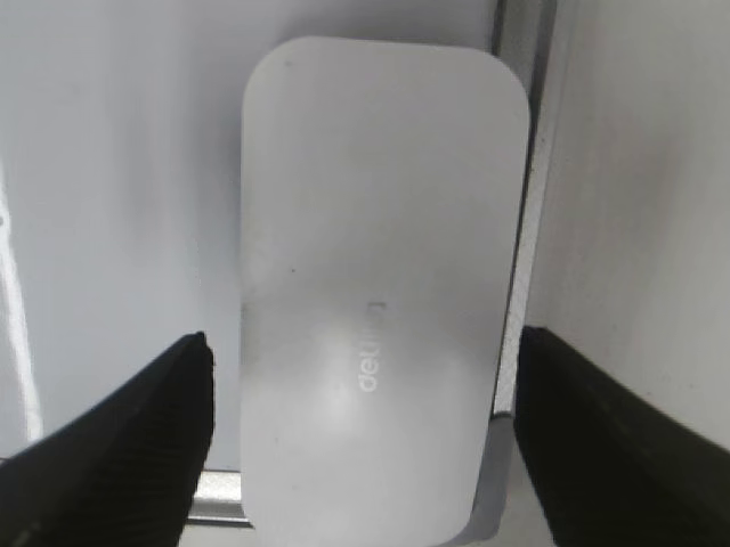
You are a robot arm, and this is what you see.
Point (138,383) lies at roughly 9 centimetres from the camera.
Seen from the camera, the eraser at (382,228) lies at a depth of 12 centimetres.
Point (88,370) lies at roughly 17 centimetres from the camera.
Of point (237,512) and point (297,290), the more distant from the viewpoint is point (237,512).
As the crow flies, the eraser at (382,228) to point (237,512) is 11 centimetres.
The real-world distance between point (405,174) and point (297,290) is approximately 4 centimetres.
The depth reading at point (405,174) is 12 centimetres.
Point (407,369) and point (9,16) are 13 centimetres apart.
